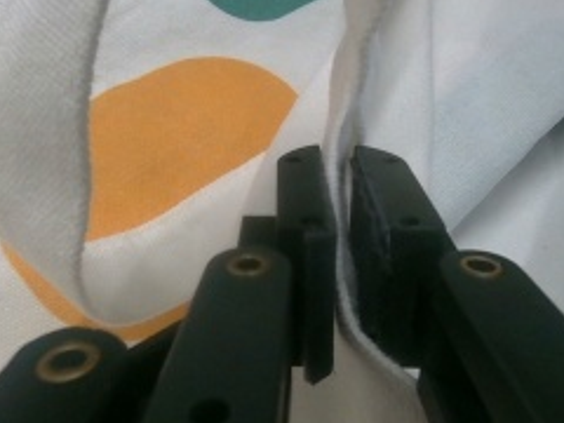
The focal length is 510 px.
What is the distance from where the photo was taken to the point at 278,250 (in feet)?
0.29

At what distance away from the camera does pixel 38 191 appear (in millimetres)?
88

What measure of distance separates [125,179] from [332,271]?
0.256 ft

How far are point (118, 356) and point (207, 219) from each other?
7.5 cm

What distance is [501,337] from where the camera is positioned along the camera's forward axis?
2.43 inches

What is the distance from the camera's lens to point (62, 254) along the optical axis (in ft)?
0.31

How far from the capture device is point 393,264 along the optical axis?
0.08m

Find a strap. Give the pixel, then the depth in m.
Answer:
(31,135), 0.083 m

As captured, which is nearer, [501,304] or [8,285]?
[501,304]

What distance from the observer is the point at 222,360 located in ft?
0.20

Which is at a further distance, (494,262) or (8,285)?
(8,285)

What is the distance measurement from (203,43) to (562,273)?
13.1cm

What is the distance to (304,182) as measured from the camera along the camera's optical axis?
102mm

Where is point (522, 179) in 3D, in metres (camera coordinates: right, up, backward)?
(0.078, 0.010, -0.161)

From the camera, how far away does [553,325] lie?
6.4 centimetres

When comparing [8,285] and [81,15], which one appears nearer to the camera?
[81,15]

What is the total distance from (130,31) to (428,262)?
0.12 meters

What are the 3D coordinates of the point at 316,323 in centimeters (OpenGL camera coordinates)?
(0.6, -1.9, -8.6)
